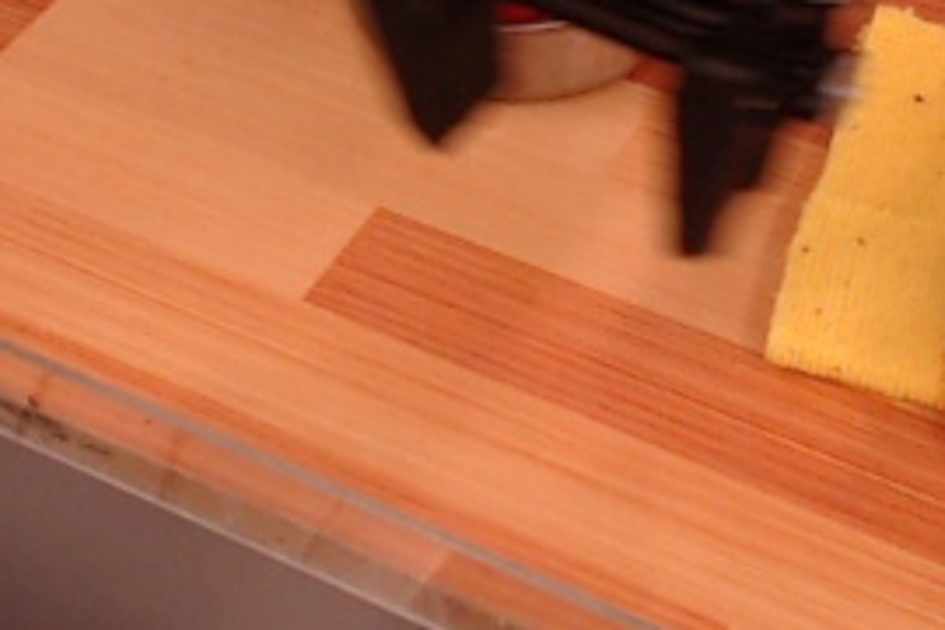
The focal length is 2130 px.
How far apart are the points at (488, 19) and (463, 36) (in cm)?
0.8
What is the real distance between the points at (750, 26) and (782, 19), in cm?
0.6
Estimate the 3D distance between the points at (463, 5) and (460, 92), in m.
0.02
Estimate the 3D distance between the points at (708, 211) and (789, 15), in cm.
4.0
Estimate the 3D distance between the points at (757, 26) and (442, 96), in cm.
7.9
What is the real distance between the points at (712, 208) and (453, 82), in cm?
6.3
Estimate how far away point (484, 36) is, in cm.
41.2
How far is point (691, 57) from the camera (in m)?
0.36
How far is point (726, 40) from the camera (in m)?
0.35
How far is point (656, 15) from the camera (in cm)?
36.5
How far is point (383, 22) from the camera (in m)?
0.39
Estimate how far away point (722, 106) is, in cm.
35.6
